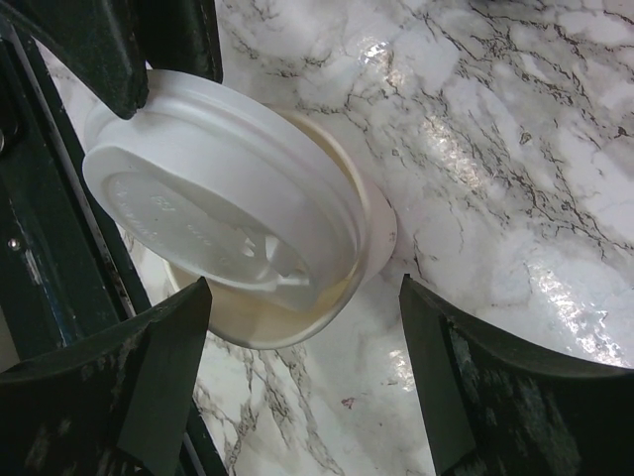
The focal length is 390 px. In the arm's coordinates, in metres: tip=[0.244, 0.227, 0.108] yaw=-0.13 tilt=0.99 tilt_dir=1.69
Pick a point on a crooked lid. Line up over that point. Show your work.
Crooked lid: at (218, 198)
Spot straight below the gripper: (303, 291)
Error right in the image ≈ 0.006 m (measured parallel to the ground, though from here the point appears left of the landing spot)
Error up in the image ≈ 0.024 m
Image right, in the arm's axes = (cos(yaw), sin(yaw)) = (cos(-0.13), sin(-0.13)) = (0.992, -0.130)
Image up, in the arm's axes = (-sin(yaw), cos(yaw)) = (0.130, 0.992)
Move = error right × image right + error up × image up = 0.006 × (0.992, -0.130) + 0.024 × (0.130, 0.992) = (0.009, 0.023) m
Target = tip + move = (0.244, 0.227) + (0.009, 0.023) = (0.253, 0.250) m
Distance to move = √(0.009² + 0.023²) = 0.025 m
Already lined up (within 0.02 m)? 0.025 ≥ 0.02, so no
